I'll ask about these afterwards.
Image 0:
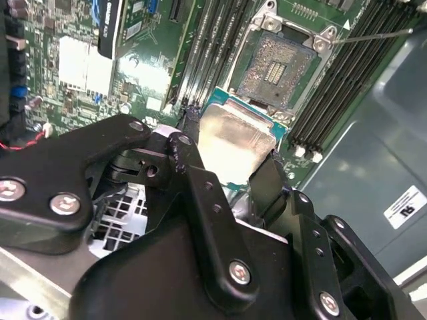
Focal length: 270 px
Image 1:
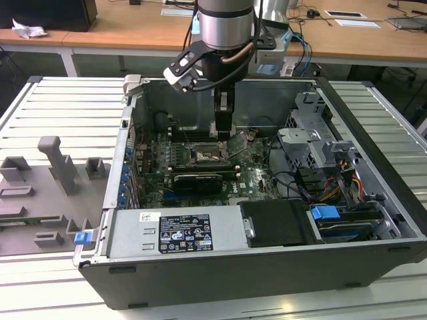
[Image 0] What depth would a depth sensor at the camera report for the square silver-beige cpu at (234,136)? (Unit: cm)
14.0
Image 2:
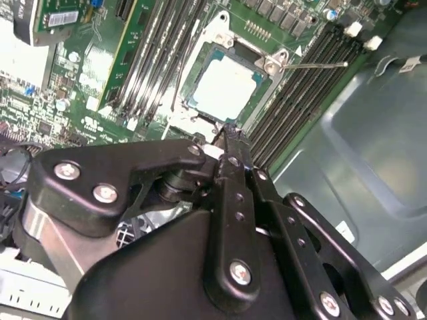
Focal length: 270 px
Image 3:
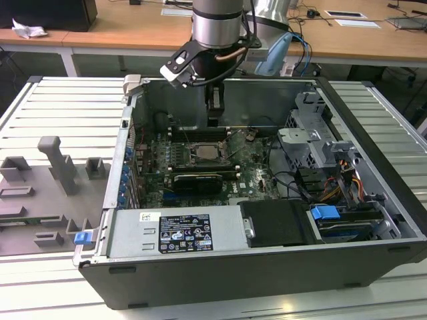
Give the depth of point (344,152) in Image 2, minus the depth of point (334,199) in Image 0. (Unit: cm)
-5.3
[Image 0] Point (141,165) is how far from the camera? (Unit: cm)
10.2
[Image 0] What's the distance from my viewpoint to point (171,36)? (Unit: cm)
22.1
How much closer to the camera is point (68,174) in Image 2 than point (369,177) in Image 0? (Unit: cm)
15.0
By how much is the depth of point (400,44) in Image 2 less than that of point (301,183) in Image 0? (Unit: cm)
11.9
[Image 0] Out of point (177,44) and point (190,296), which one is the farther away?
point (177,44)
